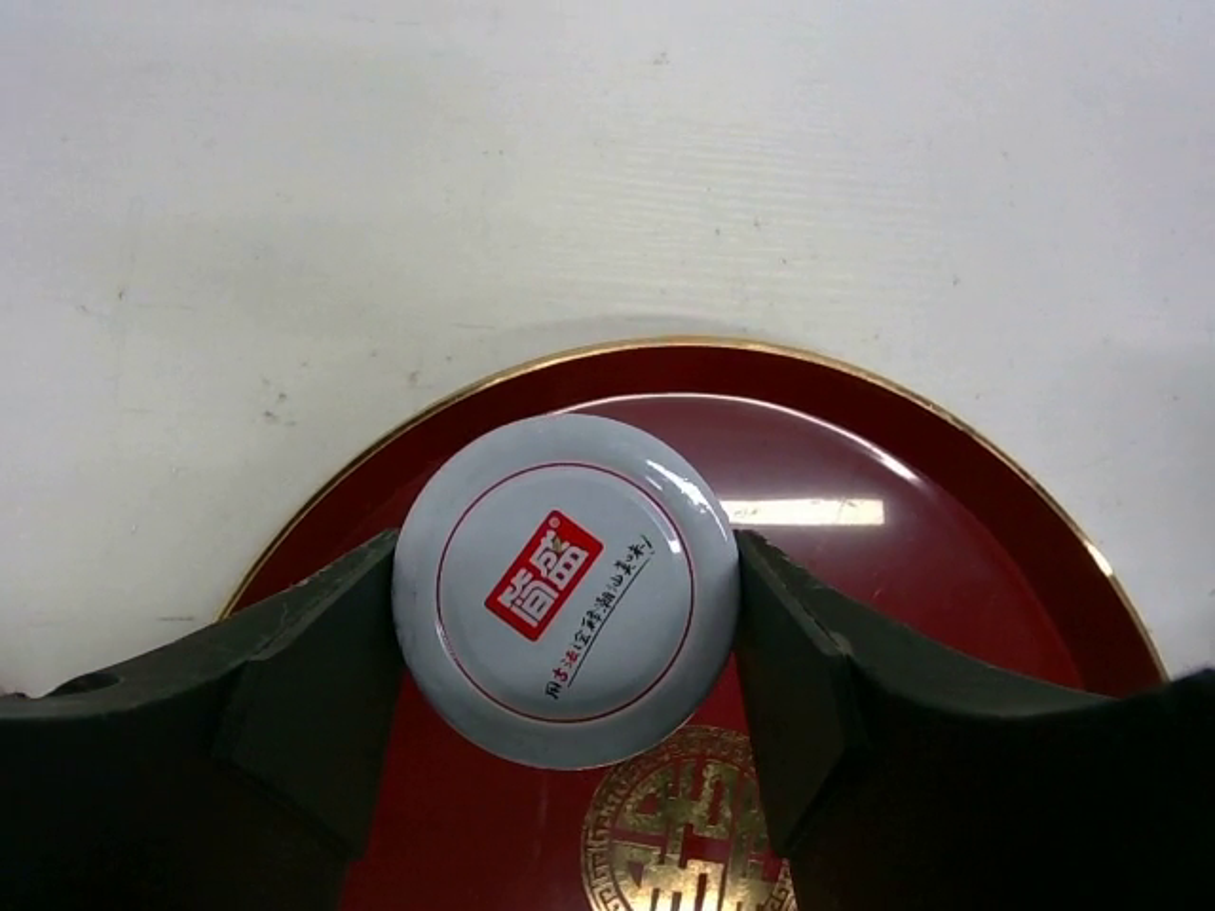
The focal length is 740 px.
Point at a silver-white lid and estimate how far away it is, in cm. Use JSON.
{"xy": [564, 585], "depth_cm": 13.1}
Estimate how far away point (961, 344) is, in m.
0.260
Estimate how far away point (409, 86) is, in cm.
24.6
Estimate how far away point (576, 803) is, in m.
0.217
